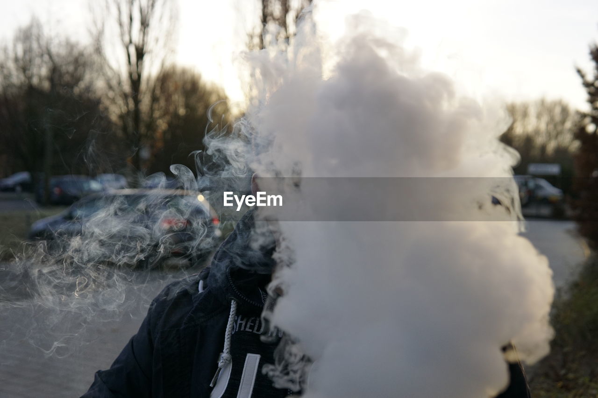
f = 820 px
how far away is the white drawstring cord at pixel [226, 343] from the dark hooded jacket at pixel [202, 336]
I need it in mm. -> Around 51 mm, point to point.
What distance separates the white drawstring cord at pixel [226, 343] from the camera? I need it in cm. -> That's 102.4 cm.
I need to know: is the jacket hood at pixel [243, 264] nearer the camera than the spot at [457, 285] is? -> No.
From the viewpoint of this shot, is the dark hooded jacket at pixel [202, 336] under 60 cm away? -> No.
